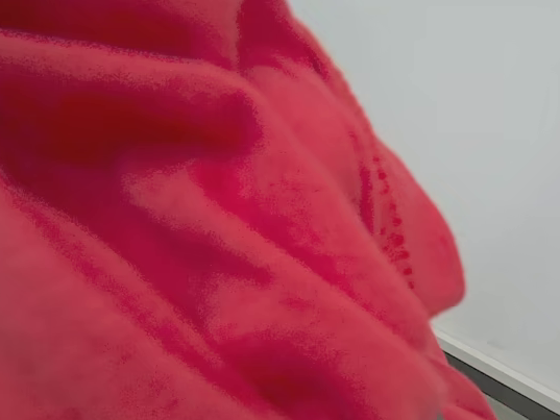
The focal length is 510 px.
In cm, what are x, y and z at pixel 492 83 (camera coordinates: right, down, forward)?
(26.4, -15.9, 63.2)

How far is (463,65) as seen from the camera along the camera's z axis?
663 mm

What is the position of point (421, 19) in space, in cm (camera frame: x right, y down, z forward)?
(18.9, -25.4, 70.2)

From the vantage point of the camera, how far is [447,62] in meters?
0.682

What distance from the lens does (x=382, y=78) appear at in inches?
31.01

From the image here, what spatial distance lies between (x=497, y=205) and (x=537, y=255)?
86mm

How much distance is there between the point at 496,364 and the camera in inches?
28.67

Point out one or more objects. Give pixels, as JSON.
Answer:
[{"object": "red cloth", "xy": [140, 290]}]

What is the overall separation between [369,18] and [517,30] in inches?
9.69

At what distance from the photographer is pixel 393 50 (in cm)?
75.5

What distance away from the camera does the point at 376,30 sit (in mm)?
774

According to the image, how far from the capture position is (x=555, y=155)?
0.583 metres

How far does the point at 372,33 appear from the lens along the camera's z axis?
784 millimetres
